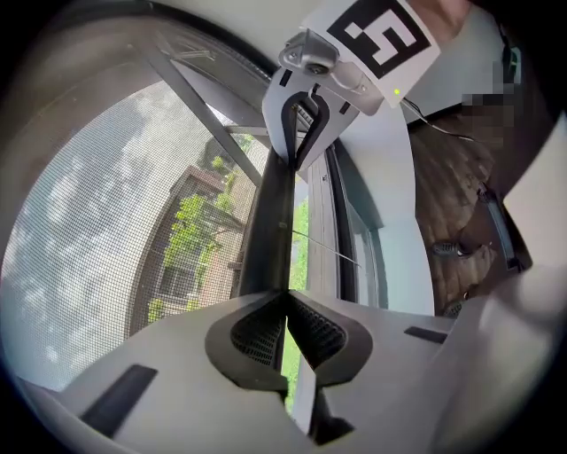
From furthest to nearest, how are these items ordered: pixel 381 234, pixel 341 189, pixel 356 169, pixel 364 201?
pixel 381 234
pixel 364 201
pixel 356 169
pixel 341 189

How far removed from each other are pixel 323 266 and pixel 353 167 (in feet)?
1.511

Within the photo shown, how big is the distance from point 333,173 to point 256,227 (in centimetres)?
32.3

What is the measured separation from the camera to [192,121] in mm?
310

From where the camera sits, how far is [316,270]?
0.299m

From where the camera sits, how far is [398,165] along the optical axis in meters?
0.443

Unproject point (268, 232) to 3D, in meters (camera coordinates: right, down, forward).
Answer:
(-0.012, 0.006, 0.118)

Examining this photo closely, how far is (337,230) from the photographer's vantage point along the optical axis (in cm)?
26.3

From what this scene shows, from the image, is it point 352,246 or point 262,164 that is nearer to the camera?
point 352,246

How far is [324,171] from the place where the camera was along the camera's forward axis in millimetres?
379

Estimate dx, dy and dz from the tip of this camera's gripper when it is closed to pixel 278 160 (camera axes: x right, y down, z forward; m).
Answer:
(-0.012, -0.128, 0.034)

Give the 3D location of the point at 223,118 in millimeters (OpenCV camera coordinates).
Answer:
(-197, -360, 356)

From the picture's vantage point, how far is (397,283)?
66.1cm

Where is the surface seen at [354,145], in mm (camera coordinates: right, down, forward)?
(271, -299, 421)

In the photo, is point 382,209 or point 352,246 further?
point 382,209

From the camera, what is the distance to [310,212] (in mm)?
400

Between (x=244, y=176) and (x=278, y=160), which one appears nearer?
(x=278, y=160)

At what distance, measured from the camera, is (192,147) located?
32.7 centimetres

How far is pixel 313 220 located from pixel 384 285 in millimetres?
792

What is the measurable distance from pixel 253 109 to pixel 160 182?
0.341 meters

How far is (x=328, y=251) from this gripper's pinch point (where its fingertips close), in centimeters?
19.1

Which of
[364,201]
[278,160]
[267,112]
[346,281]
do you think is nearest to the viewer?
[267,112]

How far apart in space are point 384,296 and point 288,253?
3.181 ft

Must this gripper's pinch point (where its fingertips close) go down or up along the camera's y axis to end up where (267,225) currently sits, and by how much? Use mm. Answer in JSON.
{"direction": "up", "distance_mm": 53}

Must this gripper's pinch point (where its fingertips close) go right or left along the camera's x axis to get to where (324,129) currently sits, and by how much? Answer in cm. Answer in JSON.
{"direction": "right", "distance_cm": 3.6}

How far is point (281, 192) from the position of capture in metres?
0.131

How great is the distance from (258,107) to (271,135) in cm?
33.4
